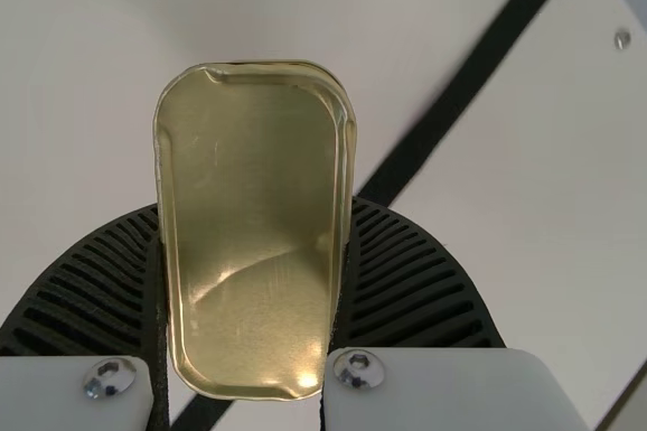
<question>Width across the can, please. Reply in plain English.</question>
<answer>roughly 4.5 centimeters</answer>
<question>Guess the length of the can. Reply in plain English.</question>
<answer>8.3 centimeters.</answer>
